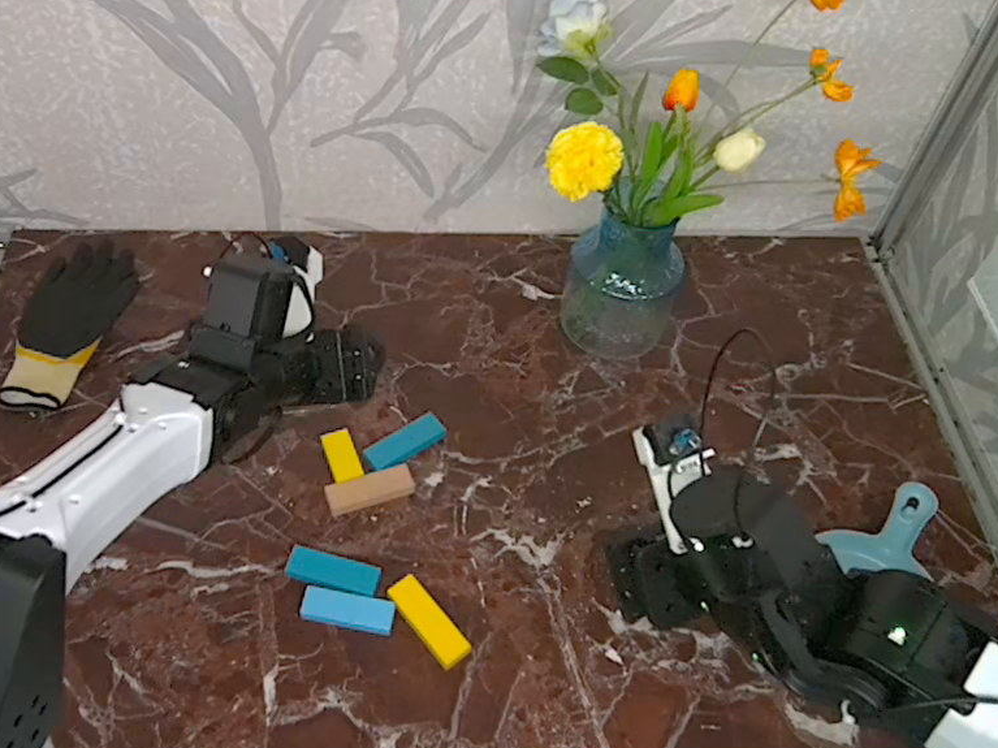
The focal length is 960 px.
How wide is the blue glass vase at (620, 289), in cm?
11.2
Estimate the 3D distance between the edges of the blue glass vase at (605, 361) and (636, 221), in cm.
18.7
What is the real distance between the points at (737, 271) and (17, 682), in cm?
99.4
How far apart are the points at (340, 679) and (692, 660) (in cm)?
32.7
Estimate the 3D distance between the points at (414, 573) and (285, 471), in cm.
18.3
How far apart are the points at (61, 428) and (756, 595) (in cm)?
75.5
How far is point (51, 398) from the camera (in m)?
1.06
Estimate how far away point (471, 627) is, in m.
0.91
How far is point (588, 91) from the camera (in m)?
0.99
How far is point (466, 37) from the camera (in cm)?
105.9
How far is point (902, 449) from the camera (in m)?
1.04
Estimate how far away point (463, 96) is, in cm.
112.0
